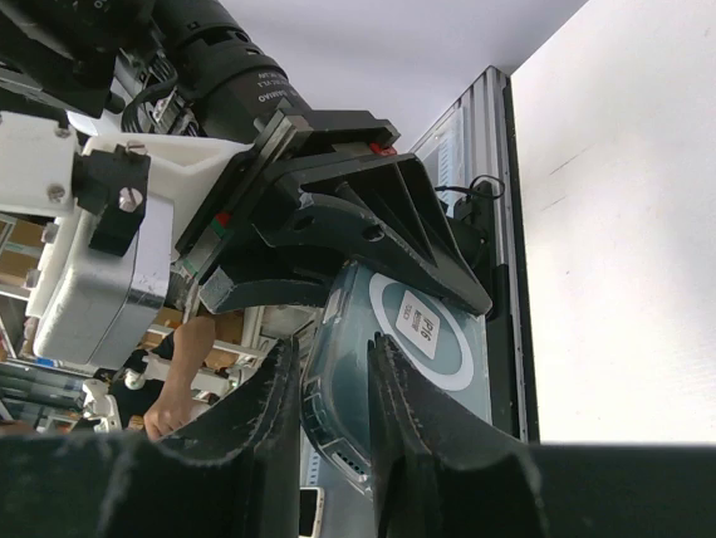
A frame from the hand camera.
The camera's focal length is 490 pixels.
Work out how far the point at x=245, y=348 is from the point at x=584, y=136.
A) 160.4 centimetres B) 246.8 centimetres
B)
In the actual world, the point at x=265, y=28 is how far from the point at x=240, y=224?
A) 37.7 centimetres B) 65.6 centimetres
B)
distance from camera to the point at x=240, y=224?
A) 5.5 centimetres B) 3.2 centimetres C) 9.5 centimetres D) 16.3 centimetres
D)
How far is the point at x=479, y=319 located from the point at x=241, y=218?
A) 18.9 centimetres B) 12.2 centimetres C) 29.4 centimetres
B)
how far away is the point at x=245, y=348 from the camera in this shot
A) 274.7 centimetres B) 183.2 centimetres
A)
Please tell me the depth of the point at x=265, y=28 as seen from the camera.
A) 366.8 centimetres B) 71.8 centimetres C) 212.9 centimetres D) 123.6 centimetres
B)
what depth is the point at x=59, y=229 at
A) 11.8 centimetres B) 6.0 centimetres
A)
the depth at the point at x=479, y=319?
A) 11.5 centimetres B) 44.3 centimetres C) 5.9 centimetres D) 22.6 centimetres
D)
